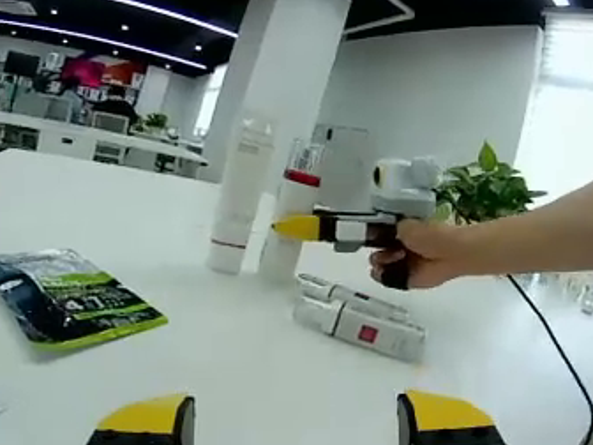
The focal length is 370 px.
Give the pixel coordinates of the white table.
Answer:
(239, 433)

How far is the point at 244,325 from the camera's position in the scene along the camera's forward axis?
29.5cm

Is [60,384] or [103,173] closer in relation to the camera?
[60,384]

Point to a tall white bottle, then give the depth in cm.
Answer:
(237, 195), 39.7 cm

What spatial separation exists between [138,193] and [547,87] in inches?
108.05

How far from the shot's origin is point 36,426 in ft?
0.39

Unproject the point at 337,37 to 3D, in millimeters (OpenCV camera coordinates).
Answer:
(371, -1626, 2995)

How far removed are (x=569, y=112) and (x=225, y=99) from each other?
9.077 ft

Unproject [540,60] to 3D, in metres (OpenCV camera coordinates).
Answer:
(1.847, -1.216, 2.173)

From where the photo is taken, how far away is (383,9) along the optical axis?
10.398 ft

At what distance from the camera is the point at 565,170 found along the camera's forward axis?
78.79 inches

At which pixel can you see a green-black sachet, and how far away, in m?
[67, 295], 0.235 m

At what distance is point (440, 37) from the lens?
2.96 meters

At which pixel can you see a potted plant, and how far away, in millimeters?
(486,189), 1013 millimeters

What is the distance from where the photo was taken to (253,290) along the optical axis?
1.249ft

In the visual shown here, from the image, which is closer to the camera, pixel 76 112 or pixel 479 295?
pixel 479 295

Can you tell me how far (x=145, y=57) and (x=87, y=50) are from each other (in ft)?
3.47

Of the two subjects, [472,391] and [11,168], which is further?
[11,168]

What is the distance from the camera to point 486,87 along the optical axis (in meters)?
2.54

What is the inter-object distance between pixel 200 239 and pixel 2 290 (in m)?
0.32

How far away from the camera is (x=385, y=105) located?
3.40 metres
